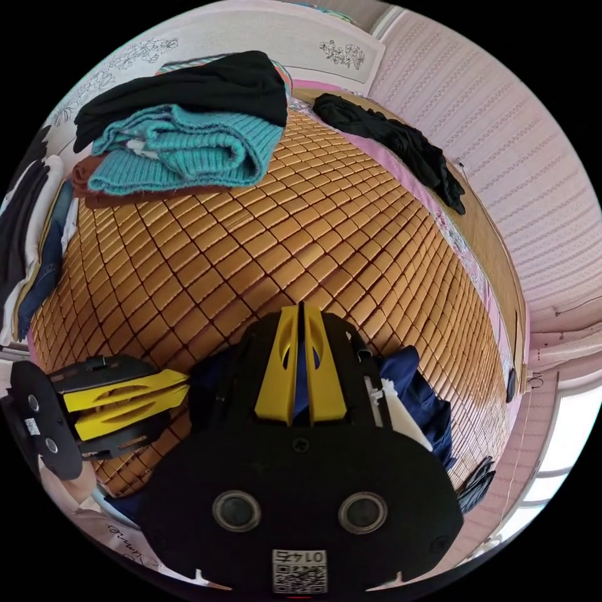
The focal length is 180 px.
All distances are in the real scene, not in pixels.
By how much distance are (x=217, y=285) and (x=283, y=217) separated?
0.120m

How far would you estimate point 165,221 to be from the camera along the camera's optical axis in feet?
0.566

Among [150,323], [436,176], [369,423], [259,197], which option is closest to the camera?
[369,423]

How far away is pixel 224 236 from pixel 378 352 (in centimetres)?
23.8

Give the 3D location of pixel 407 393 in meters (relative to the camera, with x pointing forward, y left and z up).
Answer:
(0.206, -0.151, -0.124)

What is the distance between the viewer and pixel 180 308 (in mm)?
161

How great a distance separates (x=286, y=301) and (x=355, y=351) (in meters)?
0.119

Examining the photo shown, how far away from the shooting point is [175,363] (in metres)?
0.148

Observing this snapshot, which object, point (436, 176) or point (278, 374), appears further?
point (436, 176)

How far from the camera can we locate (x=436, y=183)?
1.128 feet

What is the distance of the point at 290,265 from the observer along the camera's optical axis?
0.655ft

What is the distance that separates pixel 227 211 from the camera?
0.196 m

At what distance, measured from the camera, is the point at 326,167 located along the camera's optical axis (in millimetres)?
262

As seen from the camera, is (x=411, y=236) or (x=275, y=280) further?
(x=411, y=236)

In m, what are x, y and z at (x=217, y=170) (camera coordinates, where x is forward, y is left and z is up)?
(0.126, 0.080, 0.128)

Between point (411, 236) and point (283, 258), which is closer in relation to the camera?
point (283, 258)

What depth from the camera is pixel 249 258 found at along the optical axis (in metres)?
0.190

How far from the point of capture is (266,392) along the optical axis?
0.212 feet

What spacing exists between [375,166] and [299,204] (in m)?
0.267

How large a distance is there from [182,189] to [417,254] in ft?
1.202

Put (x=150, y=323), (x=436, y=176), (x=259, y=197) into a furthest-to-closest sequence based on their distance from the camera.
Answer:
(x=436, y=176) → (x=259, y=197) → (x=150, y=323)

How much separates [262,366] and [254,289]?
123 millimetres

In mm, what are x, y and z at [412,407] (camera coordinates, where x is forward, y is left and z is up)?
(207, -168, -151)
